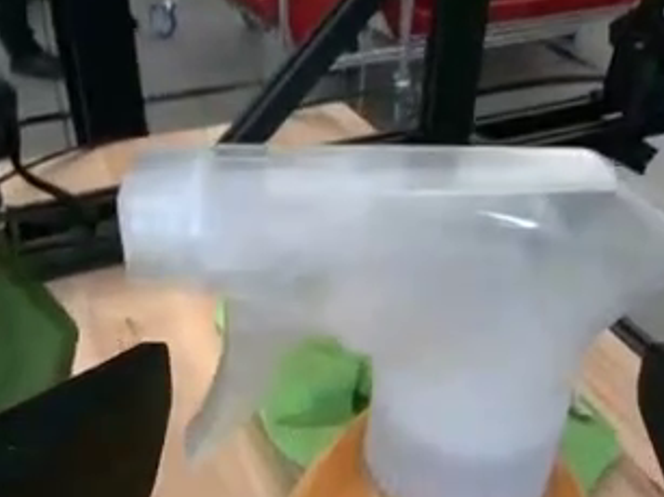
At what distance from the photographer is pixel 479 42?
51.8 cm

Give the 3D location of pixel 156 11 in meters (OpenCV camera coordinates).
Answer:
(-0.760, -1.029, 3.050)

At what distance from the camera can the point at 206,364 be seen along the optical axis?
415 millimetres

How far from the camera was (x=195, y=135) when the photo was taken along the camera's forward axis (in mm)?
649

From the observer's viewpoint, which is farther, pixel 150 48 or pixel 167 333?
pixel 150 48

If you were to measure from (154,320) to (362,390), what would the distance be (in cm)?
15.5

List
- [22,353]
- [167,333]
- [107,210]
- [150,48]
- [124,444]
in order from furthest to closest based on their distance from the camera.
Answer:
[150,48], [107,210], [167,333], [22,353], [124,444]

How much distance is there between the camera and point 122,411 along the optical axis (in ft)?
0.287

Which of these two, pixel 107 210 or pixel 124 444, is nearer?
pixel 124 444

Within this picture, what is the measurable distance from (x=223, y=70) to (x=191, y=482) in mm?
2466

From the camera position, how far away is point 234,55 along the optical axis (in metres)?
2.790

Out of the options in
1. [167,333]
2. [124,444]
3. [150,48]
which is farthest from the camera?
[150,48]

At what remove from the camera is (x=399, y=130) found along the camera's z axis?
600 mm

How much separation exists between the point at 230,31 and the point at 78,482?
311.0cm

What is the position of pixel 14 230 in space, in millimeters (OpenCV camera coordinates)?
(-216, -13, 477)

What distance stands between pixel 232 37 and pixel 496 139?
2526mm

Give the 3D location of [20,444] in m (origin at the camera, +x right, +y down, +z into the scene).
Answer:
(-0.032, 0.020, 0.071)

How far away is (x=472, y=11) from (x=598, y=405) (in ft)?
0.936

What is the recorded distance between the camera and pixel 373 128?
659mm

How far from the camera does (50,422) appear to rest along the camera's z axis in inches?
3.02

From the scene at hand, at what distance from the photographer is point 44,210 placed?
498 mm

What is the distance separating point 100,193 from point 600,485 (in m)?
0.394

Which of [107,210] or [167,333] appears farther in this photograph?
[107,210]
